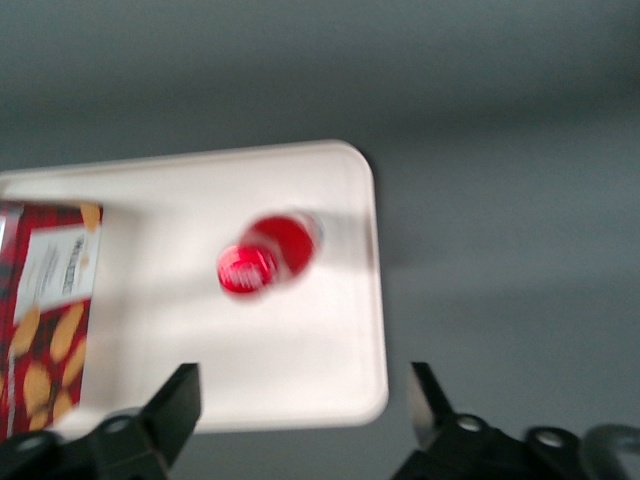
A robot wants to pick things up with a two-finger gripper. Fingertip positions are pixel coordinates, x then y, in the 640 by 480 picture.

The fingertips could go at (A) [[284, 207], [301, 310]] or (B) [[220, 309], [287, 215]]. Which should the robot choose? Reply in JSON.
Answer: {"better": "B", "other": "slips"}

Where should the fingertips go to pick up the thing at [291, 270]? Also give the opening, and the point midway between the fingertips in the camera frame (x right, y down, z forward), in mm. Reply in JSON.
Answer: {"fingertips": [[256, 209], [274, 311]], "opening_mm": 76, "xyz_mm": [-43, 15, 280]}

